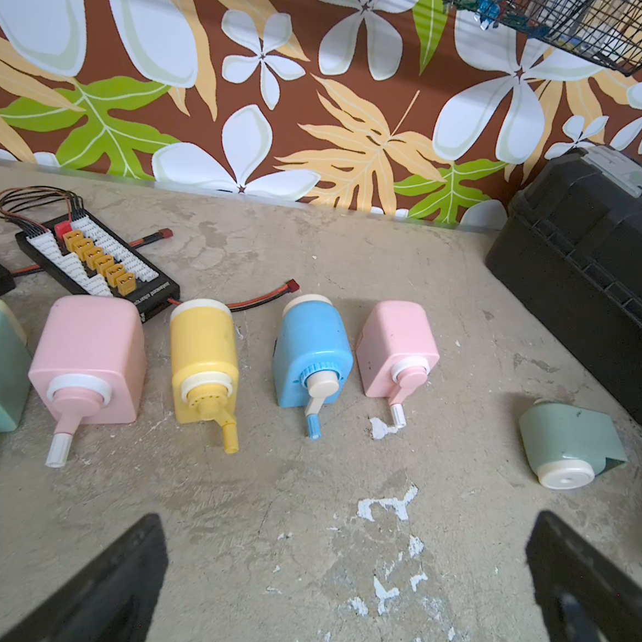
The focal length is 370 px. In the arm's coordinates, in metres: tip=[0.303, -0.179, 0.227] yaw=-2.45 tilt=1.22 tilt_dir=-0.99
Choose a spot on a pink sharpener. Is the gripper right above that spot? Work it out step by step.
Pink sharpener: pixel (398, 354)
Going straight down, the gripper lands at: (255, 626)
Error right in the picture ≈ 0.085 m
Error up in the picture ≈ 0.174 m
Picture right, in the arm's axes = (cos(yaw), sin(yaw)) = (cos(-2.45), sin(-2.45)) = (-0.770, -0.638)
Picture up, in the arm's axes = (-sin(yaw), cos(yaw)) = (0.638, -0.770)
Move = error right * picture right + error up * picture up = 0.085 * (-0.770, -0.638) + 0.174 * (0.638, -0.770) = (0.046, -0.188) m
Target = tip + move = (0.303, -0.179) + (0.046, -0.188) = (0.349, -0.367) m
Distance to move = sqrt(0.046^2 + (-0.188)^2) = 0.194 m
Lined up (within 0.02 m)? 0.194 >= 0.02, so no
